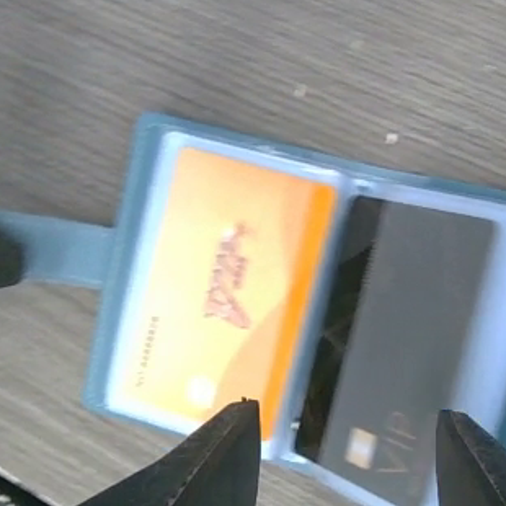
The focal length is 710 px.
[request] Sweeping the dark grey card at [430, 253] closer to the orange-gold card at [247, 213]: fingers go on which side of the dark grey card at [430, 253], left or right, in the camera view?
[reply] Right.
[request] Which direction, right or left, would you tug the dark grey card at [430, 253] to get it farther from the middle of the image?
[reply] Right.
